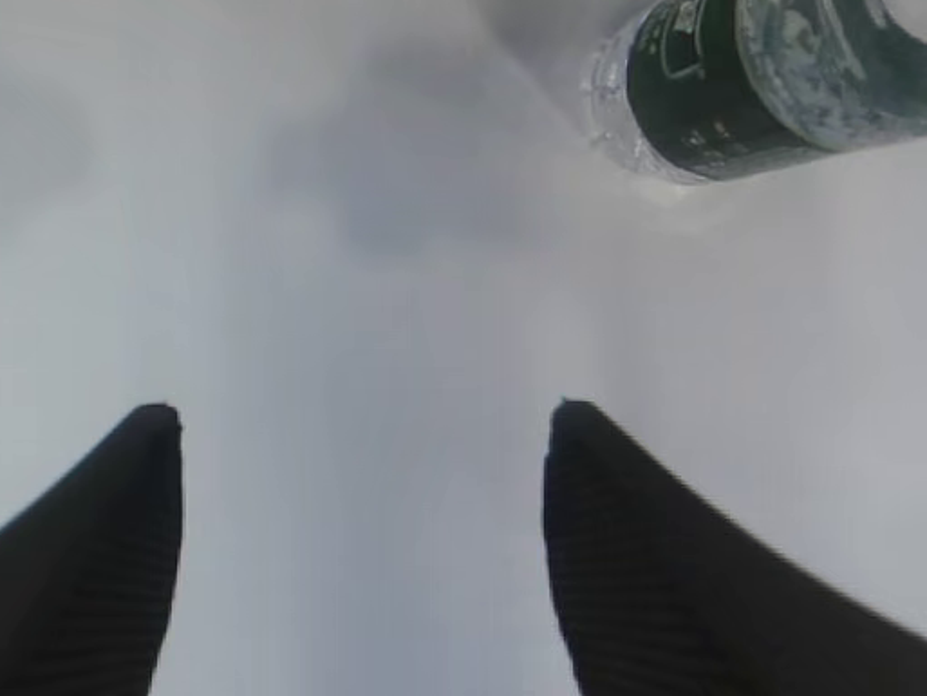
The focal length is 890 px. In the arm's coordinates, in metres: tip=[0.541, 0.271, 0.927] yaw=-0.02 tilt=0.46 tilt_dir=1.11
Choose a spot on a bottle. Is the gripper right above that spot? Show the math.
Bottle: pixel (788, 58)
Spot straight below the gripper: (257, 365)
Error right in the image: about 0.103 m
Error up in the image: about 0.073 m
Image right, in the arm's axes = (cos(yaw), sin(yaw)) = (cos(-0.02), sin(-0.02)) = (1.000, -0.020)
Image up, in the arm's axes = (-sin(yaw), cos(yaw)) = (0.020, 1.000)
Move = error right * image right + error up * image up = 0.103 * (1.000, -0.020) + 0.073 * (0.020, 1.000) = (0.104, 0.071) m
Goal = tip + move = (0.541, 0.271) + (0.104, 0.071) = (0.645, 0.342) m
Length of the move = sqrt(0.104^2 + 0.071^2) = 0.126 m
Lined up (within 0.02 m)? 0.126 >= 0.02, so no
